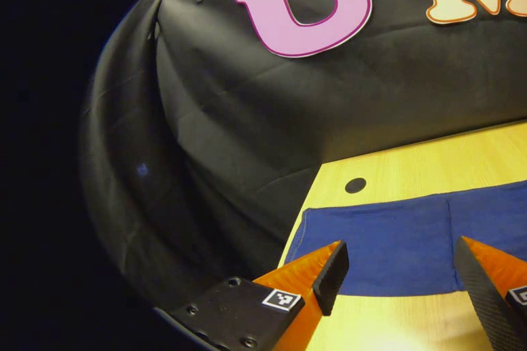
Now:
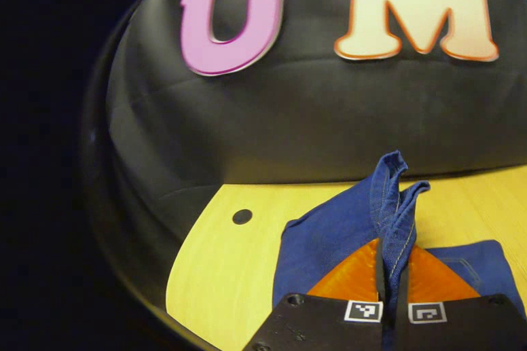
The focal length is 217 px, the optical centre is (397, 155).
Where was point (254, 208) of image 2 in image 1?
[365, 175]
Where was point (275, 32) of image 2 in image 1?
[369, 7]
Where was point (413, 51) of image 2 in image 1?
[487, 13]
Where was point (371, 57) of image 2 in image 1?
[458, 20]
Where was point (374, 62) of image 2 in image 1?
[460, 24]
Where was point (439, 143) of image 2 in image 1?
[524, 89]
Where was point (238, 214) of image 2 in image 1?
[350, 184]
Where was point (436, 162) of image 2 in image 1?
[522, 106]
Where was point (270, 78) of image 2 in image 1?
[369, 49]
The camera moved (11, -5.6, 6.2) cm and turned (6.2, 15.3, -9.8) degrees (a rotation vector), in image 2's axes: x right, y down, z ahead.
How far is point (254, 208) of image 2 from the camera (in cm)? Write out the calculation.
Match in image 1: (365, 175)
Lens distortion: too large to triangulate
Depth by eye ≈ 40.7 cm
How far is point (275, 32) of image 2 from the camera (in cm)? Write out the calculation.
Match in image 1: (369, 7)
Lens distortion: too large to triangulate
Depth by eye ≈ 27.0 cm
